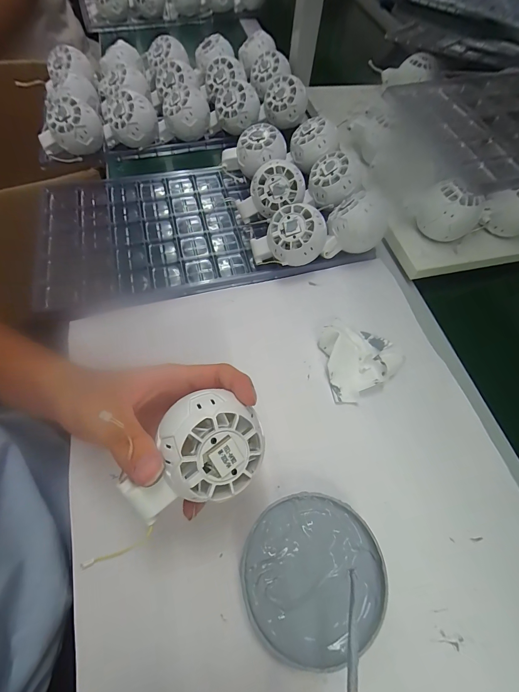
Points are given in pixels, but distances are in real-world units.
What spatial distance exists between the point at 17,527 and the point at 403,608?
310mm

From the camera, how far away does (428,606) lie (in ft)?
0.73

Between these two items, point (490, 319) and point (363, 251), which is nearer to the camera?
point (363, 251)

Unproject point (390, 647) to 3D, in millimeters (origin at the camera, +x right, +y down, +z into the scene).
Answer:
(92, 210, 215)

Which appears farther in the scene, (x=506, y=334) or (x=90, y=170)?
(x=506, y=334)

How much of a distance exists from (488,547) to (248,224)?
0.39 m

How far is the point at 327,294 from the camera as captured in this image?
0.34 metres

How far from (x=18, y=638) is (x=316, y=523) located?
0.26 metres

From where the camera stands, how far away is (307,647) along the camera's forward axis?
0.20 metres

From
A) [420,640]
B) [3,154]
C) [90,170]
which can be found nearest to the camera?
[420,640]

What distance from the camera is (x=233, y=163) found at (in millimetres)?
402

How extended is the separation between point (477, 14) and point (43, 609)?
1356 mm

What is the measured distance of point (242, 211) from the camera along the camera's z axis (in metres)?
0.37

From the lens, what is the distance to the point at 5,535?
0.812ft

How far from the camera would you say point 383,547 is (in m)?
0.24

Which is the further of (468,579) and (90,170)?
(90,170)

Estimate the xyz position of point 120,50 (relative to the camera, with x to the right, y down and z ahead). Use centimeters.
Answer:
(-20.4, -43.3, 45.1)

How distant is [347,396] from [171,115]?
42.6 cm

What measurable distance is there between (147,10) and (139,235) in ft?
1.89

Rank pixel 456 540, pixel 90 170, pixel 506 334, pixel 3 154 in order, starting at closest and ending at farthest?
pixel 456 540
pixel 90 170
pixel 3 154
pixel 506 334

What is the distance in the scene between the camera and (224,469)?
0.17 m

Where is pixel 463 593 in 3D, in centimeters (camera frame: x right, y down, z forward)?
(15.1, 18.4, 22.8)

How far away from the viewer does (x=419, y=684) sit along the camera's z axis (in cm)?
20.5
